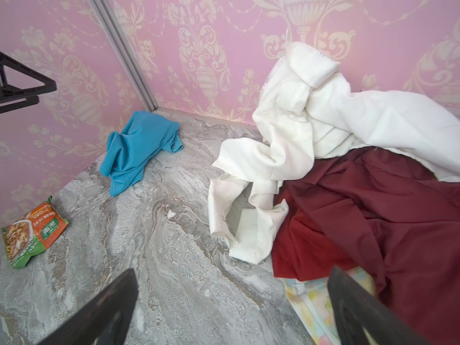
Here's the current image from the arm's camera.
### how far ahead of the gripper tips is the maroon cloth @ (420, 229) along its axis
The maroon cloth @ (420, 229) is 0.121 m ahead.

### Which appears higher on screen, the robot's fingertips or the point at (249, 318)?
In the photo, the robot's fingertips appear higher than the point at (249, 318).

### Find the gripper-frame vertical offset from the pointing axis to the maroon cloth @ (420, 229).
It's 0.087 m down in the gripper's frame.

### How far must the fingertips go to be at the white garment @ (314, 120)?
About 0.335 m.

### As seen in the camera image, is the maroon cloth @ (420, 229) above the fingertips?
Yes.

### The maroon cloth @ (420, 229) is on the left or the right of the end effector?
I'd say right.

